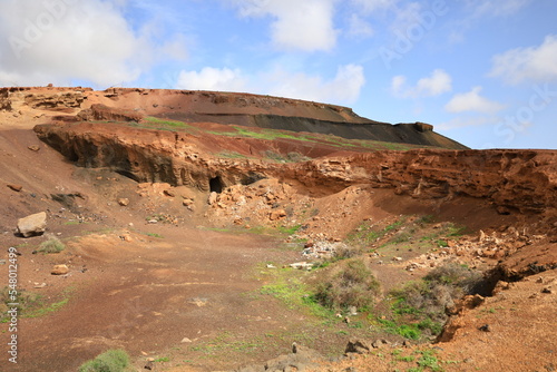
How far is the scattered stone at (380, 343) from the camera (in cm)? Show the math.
Endpoints: (372, 346), (387, 340)
True size ≈ 25.5 cm
Size in the image = sqrt((387 - 372)^2 + (346 - 340)^2) = 16 px
Focal length ≈ 370 px
Depth = focal length * true size / size in the image = 370 * 25.5 / 16 = 589.7 cm
